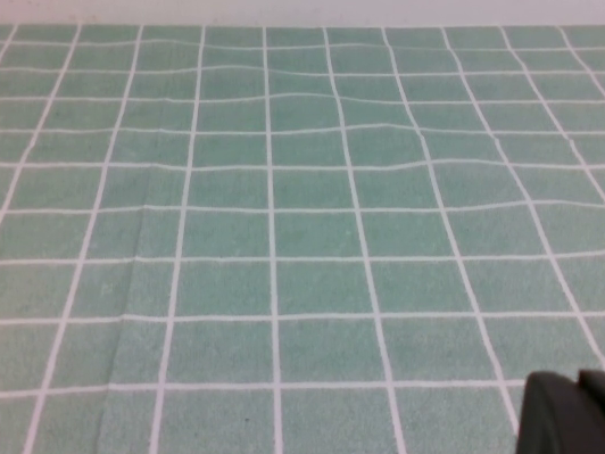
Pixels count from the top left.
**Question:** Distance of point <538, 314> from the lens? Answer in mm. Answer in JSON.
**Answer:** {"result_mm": 346}

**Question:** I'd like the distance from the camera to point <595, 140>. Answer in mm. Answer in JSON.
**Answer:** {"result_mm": 476}

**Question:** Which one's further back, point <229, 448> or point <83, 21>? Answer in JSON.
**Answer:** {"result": "point <83, 21>"}

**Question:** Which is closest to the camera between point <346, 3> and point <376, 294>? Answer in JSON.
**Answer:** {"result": "point <376, 294>"}

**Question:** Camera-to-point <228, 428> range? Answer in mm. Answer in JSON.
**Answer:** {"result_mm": 285}

